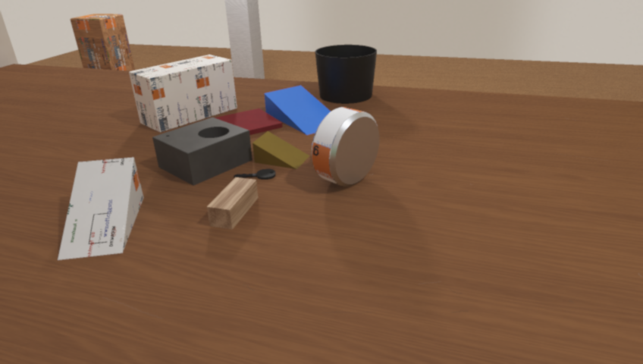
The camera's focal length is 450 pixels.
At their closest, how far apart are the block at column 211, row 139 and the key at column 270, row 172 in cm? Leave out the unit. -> 2.0
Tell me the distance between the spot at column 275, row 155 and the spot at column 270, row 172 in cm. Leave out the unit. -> 2.9
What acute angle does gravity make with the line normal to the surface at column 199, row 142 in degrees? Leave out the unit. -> 0
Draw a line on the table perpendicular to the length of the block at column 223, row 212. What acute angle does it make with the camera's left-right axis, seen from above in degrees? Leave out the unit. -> 17
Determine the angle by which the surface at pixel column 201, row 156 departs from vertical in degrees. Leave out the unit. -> 0
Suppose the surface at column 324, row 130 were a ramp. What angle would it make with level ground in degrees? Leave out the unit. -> 47
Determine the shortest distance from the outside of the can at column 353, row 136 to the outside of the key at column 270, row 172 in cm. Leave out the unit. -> 5.8
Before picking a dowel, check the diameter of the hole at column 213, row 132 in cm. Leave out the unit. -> 3.8
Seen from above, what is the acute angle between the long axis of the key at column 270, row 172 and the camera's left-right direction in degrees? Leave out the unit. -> 6
